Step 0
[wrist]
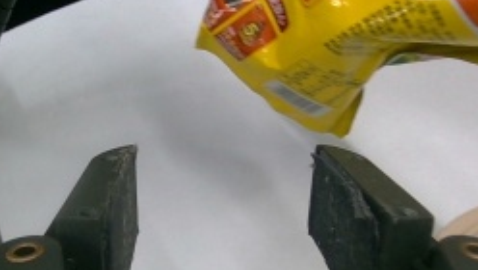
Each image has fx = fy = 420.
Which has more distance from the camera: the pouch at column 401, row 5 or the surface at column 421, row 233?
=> The pouch at column 401, row 5.
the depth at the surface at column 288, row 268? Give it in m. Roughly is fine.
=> 0.21 m.
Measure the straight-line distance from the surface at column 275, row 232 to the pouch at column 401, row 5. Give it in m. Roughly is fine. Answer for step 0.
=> 0.13 m.
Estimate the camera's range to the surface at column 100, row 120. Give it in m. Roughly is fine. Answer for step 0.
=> 0.30 m.
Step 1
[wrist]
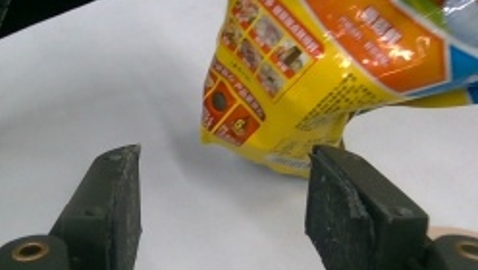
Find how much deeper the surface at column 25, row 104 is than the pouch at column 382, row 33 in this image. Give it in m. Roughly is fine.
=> 0.16 m.
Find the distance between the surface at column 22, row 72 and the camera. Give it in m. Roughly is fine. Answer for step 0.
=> 0.34 m.
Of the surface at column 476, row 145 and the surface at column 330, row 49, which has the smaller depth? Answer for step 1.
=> The surface at column 330, row 49.
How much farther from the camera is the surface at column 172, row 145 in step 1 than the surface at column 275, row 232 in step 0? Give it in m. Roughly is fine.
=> 0.07 m.
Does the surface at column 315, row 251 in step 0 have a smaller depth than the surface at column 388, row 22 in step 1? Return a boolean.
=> False
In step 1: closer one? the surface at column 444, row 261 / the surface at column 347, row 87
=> The surface at column 444, row 261.
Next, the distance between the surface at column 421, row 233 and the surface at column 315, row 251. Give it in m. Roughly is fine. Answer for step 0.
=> 0.15 m.
